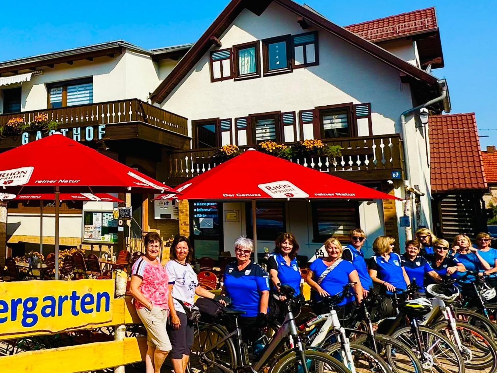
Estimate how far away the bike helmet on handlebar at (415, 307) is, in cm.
488.3
